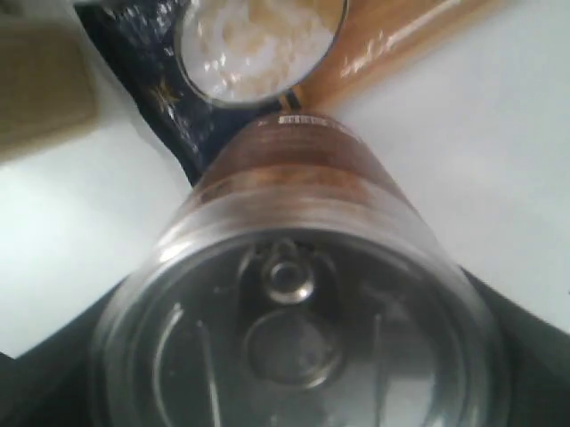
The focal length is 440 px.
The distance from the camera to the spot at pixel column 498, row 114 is 0.214m.
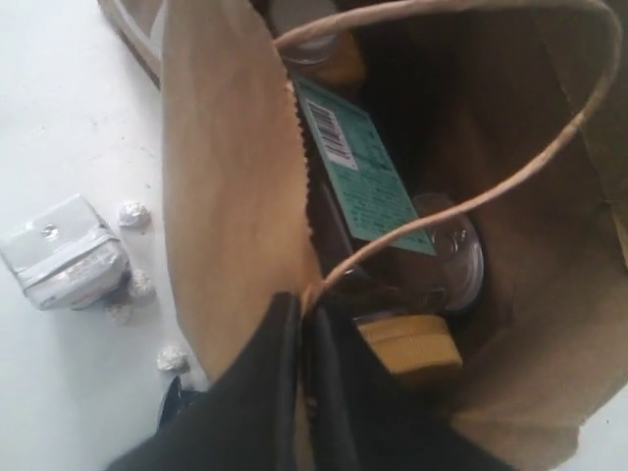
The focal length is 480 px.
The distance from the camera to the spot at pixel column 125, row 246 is 0.352m.
